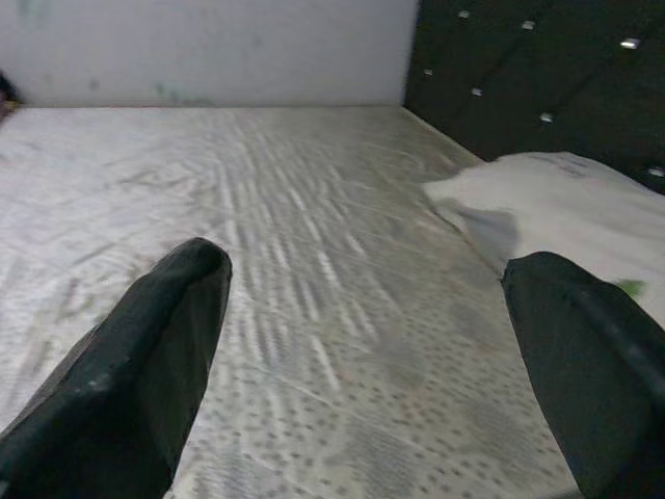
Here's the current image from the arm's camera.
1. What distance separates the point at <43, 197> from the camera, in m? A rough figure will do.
0.85 meters
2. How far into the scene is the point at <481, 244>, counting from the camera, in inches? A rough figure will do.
31 inches
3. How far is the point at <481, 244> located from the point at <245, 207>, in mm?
474 millimeters
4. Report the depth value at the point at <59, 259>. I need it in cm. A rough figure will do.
69 centimeters
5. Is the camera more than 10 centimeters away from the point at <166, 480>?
no
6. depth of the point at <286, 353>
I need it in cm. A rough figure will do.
56 centimeters
